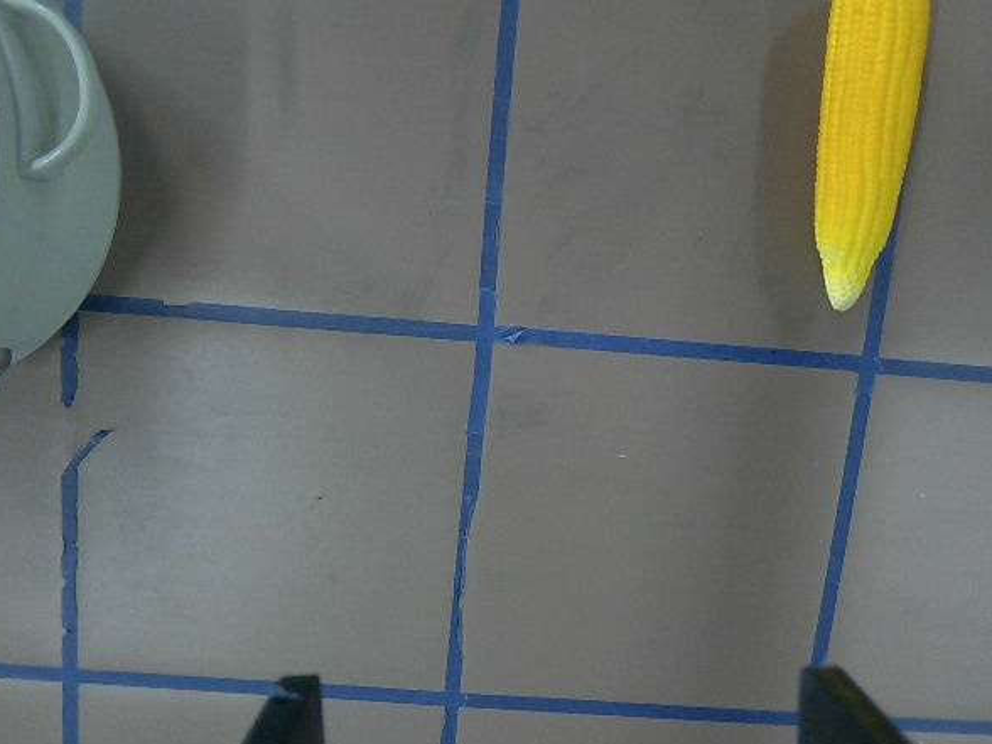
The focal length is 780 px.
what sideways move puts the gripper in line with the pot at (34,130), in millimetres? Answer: left 208 mm
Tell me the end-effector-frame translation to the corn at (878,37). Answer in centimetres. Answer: right 18.4 cm, up 22.4 cm, forward 27.3 cm
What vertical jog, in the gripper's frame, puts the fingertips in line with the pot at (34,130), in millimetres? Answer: up 156 mm
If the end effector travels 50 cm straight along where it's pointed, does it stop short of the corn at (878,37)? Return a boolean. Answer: false
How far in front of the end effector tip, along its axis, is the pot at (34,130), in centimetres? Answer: 18.3 cm
